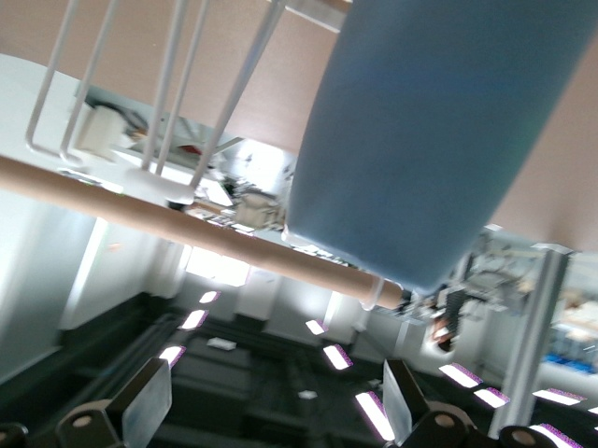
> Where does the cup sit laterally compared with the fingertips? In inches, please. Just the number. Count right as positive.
2.1
